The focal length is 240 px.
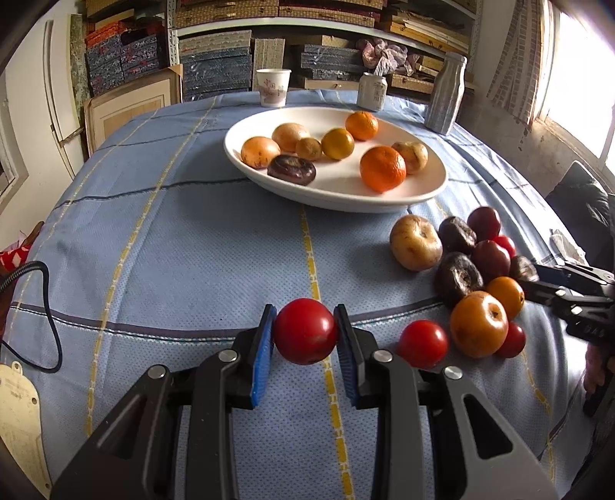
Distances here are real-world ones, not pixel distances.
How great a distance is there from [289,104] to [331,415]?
53.9 cm

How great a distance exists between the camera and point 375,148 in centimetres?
19.9

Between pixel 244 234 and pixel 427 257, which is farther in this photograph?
pixel 244 234

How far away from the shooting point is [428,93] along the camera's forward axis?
3.450 feet

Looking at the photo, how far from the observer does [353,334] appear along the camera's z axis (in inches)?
3.60

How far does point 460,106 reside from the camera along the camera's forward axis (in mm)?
1216

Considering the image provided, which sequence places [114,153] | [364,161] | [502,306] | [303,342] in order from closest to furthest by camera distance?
1. [303,342]
2. [502,306]
3. [364,161]
4. [114,153]

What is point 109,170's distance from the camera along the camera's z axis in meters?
0.246

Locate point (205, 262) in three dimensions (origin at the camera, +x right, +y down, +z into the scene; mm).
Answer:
(-73, 6, 164)

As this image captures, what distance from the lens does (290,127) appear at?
0.245 m

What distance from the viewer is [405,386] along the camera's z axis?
2.37 inches

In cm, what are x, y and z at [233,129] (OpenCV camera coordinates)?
(-8.2, -14.3, 23.9)

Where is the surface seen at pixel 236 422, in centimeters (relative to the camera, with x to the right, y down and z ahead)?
(-3.5, 8.8, 9.8)

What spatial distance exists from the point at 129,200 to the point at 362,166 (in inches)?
9.79

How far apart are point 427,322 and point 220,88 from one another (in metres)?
1.403

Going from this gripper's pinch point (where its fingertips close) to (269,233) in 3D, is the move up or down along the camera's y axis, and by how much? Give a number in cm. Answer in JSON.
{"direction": "up", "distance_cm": 5.1}

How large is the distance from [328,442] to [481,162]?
52.3 cm

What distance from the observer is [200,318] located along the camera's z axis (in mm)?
136

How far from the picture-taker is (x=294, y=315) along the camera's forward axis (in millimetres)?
103

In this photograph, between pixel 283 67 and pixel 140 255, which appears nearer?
pixel 140 255

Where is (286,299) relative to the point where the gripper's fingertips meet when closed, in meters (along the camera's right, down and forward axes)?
(-0.011, -0.005, 0.020)

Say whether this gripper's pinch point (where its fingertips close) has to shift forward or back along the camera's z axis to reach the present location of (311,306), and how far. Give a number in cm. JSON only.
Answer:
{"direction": "back", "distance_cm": 2.4}

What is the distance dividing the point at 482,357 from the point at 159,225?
27.3 centimetres

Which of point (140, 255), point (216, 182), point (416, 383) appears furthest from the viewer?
point (216, 182)

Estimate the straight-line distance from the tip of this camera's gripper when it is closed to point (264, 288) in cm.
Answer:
3.7

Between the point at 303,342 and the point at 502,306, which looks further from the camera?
the point at 502,306

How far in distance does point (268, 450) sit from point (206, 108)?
0.573 m
